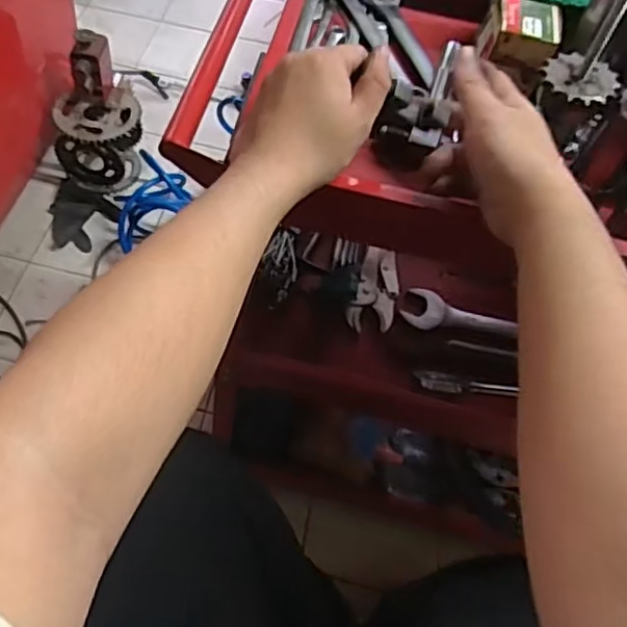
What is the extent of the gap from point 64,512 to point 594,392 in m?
0.233

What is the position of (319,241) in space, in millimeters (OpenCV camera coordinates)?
(7, -96, 905)

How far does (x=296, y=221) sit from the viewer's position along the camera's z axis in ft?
2.986

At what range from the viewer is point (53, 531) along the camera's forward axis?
9.53 inches

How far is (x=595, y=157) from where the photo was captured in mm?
564

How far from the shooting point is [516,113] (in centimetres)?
46.5

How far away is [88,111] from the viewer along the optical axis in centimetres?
133.9

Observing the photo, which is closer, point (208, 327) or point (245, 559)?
point (208, 327)

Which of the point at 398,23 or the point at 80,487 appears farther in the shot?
the point at 398,23

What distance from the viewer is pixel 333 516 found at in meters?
1.082

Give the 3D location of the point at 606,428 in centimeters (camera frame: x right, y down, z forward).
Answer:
(12.5, 4.9, 31.2)

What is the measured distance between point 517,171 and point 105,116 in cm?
110.4

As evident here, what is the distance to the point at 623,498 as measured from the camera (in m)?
0.290

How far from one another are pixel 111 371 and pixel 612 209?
46.9cm

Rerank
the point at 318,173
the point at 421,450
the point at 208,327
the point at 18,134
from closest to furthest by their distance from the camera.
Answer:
the point at 208,327 < the point at 318,173 < the point at 421,450 < the point at 18,134

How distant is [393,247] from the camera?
0.915 metres

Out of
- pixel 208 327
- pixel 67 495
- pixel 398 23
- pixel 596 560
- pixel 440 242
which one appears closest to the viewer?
pixel 67 495

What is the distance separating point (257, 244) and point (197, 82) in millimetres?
212

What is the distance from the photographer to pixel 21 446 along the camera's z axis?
0.241 metres

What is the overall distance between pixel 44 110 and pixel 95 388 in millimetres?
1248

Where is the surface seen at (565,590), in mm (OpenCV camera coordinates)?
(103, 113, 304)

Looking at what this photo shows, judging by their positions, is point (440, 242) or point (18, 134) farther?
point (18, 134)

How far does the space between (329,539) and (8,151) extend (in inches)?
35.09
